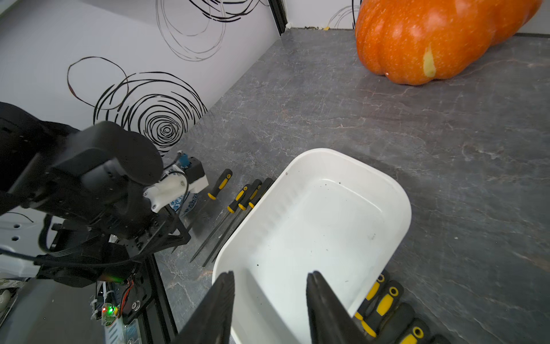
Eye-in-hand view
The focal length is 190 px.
From where the picture was taken, pixel (432,250) is about 230mm away.
Looking through the camera, pixel (168,314) is about 327mm away.
Looking through the camera, pixel (178,261) is about 373mm away.
The actual distance between pixel (188,322) and pixel (236,138) is close to 448mm.
The estimated depth of pixel (180,57) from the camera is 570mm.
Looking through the camera, pixel (188,322) is about 64mm away.
A straight line from pixel (432,250) to pixel (288,119) would be 332mm long.
